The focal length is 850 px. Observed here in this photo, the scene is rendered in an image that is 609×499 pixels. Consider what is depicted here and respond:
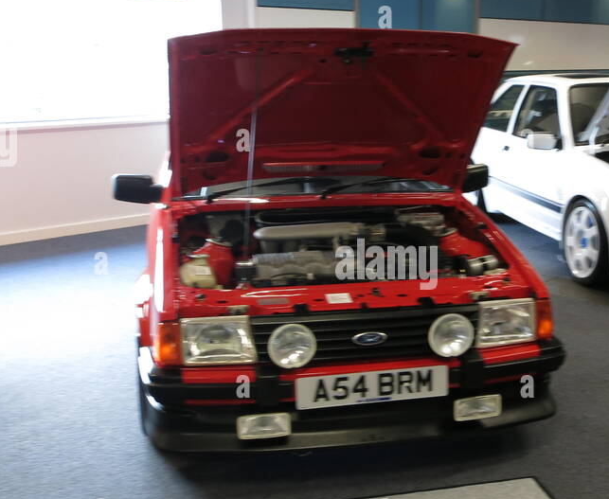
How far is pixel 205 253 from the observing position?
11.0 ft

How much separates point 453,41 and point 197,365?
1.54 meters

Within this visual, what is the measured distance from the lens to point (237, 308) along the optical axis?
2.83m

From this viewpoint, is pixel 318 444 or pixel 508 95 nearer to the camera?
pixel 318 444

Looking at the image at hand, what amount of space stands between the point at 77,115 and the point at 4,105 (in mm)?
700

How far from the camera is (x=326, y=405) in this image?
2775 mm

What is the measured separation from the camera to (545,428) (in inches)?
134

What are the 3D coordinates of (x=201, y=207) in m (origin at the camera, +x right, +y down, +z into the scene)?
(-0.40, -0.16, 3.44)

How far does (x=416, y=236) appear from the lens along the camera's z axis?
138 inches

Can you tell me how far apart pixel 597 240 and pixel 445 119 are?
218cm

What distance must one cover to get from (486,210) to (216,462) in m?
4.52

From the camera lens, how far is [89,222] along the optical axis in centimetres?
790

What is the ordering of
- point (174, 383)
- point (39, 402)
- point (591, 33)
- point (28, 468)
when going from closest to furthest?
point (174, 383), point (28, 468), point (39, 402), point (591, 33)

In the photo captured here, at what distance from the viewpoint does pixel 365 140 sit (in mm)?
3611

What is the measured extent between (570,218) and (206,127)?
3.07 metres

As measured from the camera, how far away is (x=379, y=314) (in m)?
2.84

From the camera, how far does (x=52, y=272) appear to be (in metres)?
6.38

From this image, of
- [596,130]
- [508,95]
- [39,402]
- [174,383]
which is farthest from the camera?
[508,95]

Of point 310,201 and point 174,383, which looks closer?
point 174,383

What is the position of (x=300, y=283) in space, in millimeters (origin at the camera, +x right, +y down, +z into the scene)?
(-11, 128, 3159)

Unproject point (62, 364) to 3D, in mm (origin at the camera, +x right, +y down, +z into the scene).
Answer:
(-1210, 584, 4393)

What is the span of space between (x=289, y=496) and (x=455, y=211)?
139 cm

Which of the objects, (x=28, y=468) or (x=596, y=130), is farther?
(x=596, y=130)
